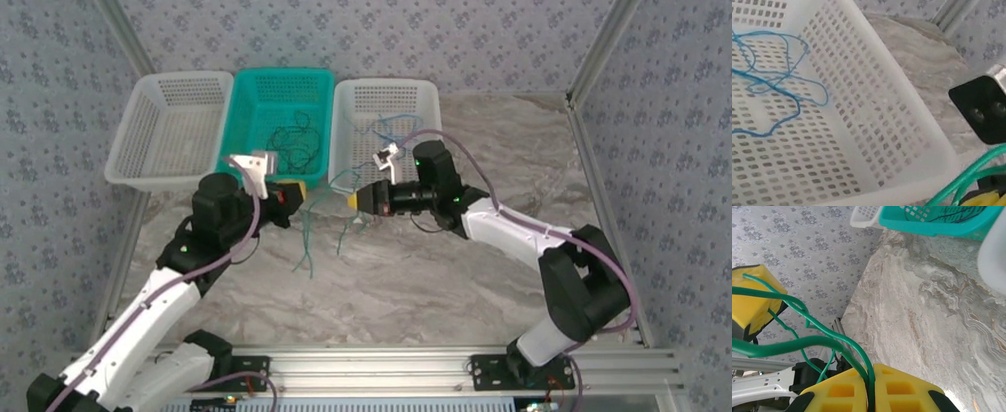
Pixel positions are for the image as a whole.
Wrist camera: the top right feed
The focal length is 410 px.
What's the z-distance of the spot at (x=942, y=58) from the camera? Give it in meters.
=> Approx. 0.804 m.
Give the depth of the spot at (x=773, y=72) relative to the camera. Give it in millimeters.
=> Approx. 508 mm.
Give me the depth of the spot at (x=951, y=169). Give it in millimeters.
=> Approx. 393 mm.
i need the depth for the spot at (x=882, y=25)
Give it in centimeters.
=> Approx. 77.0 cm.
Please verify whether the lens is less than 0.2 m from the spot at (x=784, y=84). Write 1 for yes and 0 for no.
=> 0
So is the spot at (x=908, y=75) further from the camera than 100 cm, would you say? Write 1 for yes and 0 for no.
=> 0
